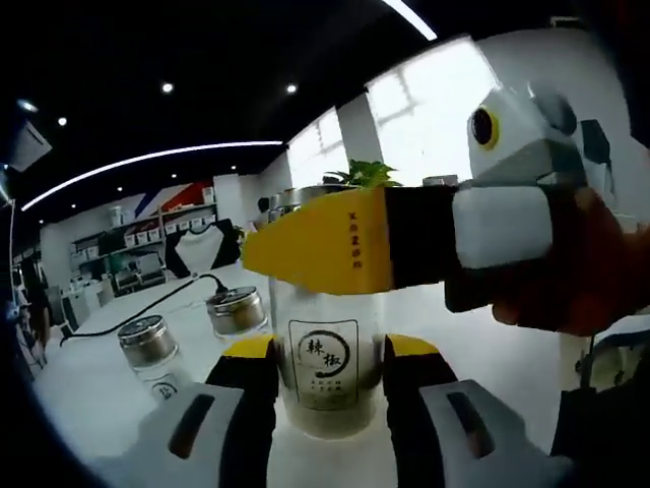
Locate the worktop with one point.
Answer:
(508,351)

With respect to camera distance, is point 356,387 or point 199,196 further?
point 199,196

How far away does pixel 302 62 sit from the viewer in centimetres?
200.8

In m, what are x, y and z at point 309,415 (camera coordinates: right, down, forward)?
(-0.011, 0.084, 0.079)

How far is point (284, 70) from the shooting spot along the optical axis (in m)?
2.114

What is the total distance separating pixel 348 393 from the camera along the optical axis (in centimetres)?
7.8

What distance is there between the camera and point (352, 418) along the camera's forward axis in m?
0.079

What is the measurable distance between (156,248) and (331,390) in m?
5.163

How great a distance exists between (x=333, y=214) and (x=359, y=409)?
0.092 m

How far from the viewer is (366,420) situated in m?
0.083

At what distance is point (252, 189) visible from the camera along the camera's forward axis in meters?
5.101

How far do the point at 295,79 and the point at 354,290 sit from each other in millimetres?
3330

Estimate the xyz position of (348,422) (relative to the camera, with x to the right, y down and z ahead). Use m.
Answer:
(0.008, 0.088, 0.078)

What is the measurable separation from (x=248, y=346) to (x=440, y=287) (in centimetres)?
28.7

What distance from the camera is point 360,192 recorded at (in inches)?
2.10

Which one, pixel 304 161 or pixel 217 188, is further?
pixel 217 188

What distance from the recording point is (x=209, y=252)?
1.049m

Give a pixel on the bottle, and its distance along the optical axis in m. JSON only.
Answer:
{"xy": [327, 356], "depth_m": 0.078}

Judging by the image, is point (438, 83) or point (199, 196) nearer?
point (438, 83)
